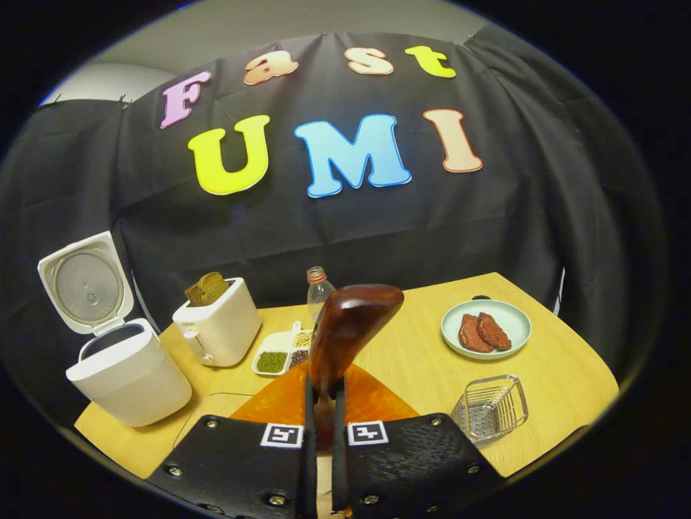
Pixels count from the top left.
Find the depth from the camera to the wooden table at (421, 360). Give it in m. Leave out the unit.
0.382

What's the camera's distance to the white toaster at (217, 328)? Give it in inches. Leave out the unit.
16.1

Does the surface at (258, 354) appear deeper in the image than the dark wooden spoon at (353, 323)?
Yes

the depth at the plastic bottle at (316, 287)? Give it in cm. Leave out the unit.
37.5

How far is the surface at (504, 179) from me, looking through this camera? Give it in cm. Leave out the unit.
66.9

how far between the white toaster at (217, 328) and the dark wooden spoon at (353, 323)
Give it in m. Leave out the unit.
0.444

